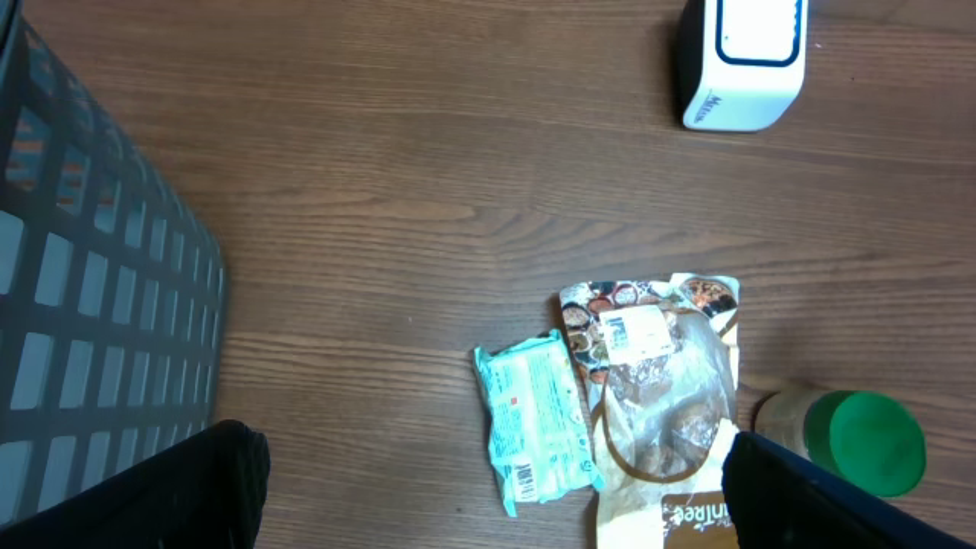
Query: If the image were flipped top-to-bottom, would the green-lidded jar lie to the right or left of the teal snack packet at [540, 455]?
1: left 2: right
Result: 2
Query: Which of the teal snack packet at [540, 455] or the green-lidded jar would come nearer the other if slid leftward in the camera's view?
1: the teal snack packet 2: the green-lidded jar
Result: 2
